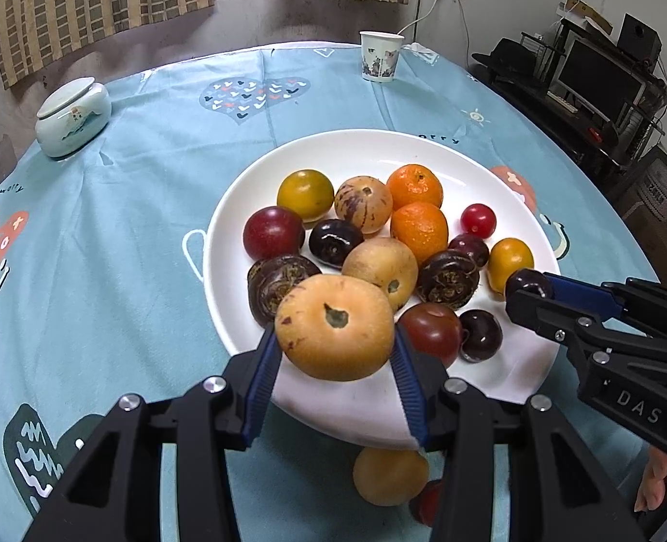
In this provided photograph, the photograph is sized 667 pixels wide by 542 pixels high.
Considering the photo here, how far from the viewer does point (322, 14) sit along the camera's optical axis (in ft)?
2.48

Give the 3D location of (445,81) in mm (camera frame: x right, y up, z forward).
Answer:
(203, 338, 428)

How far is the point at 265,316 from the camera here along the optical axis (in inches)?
6.09

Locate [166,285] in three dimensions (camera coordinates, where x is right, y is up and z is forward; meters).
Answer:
(-0.119, -0.012, 0.188)

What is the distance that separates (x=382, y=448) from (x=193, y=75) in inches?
22.58

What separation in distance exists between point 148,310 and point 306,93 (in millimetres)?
348

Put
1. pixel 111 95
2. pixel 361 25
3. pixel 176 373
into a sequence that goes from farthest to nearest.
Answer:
pixel 361 25
pixel 111 95
pixel 176 373

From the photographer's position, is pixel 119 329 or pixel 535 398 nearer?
pixel 535 398

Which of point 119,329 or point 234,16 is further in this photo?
point 234,16

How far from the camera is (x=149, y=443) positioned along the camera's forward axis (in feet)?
0.19

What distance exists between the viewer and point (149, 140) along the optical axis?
0.942ft

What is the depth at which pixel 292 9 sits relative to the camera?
2.347 feet

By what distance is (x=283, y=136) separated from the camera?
29.7 cm

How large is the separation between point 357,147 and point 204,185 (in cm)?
14.5

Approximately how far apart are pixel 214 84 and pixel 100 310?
383mm

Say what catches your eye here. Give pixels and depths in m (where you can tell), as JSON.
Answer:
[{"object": "lidded ceramic jar", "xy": [72, 119]}, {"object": "pale blue tablecloth", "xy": [117, 217], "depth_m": 0.219}, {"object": "red fruit", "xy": [426, 502]}, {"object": "paper cup", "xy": [380, 56], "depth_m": 0.372}, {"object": "white plate", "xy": [373, 410], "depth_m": 0.147}, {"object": "smaller tan fruit", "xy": [390, 476], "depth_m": 0.113}]

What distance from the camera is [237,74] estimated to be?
39.6cm

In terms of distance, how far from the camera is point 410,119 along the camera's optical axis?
0.34 m
